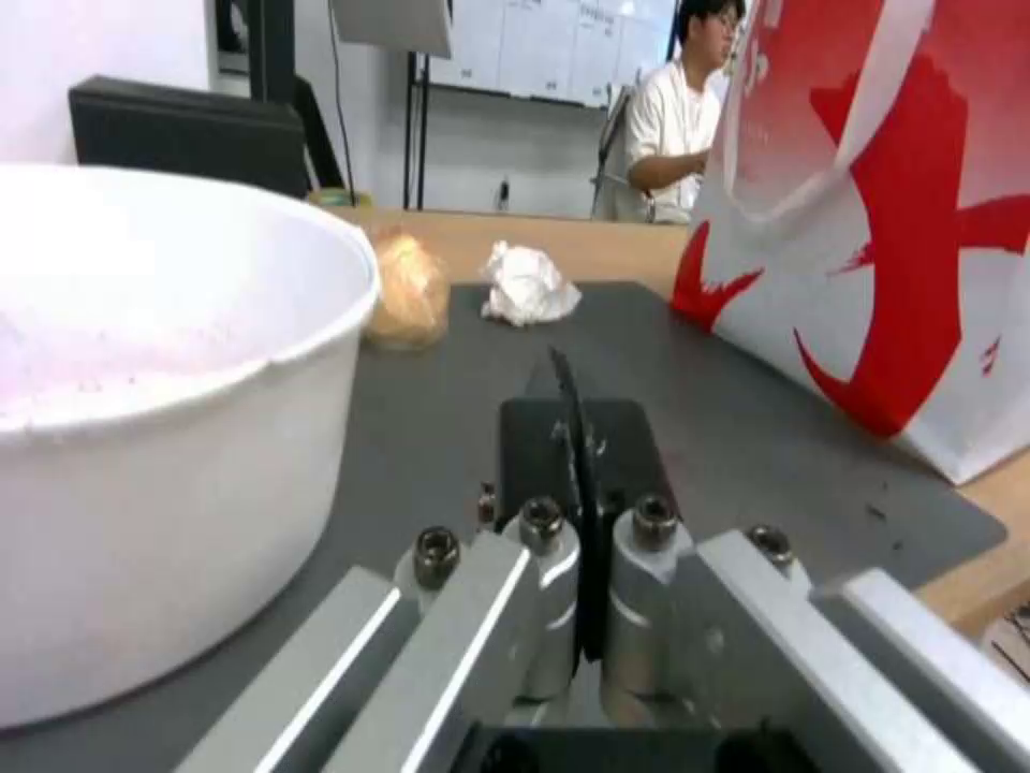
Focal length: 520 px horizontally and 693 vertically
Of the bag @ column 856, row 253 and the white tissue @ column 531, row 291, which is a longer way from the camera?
the white tissue
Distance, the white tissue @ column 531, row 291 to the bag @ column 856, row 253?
about 254 millimeters
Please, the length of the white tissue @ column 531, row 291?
about 87 millimeters
